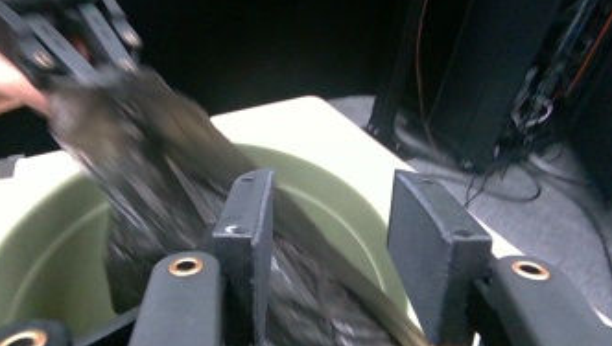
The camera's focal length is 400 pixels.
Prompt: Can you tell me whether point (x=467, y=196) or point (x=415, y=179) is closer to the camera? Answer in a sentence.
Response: Of the two, point (x=467, y=196) and point (x=415, y=179), the one nearest the camera is point (x=415, y=179).

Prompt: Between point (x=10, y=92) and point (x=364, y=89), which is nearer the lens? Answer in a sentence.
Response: Between point (x=10, y=92) and point (x=364, y=89), the nearer to the camera turns out to be point (x=10, y=92).

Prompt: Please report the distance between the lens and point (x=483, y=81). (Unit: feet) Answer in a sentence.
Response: Point (x=483, y=81) has a depth from the camera of 5.1 ft.

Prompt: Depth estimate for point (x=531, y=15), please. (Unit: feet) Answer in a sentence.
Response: The photo places point (x=531, y=15) at a depth of 4.5 ft.

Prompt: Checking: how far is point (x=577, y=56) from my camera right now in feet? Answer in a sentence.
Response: The camera sees point (x=577, y=56) at a depth of 5.8 ft.

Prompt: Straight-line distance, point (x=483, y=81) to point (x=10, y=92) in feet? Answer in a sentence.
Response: Measured in 3D, the distance from point (x=483, y=81) to point (x=10, y=92) is 5.3 ft.

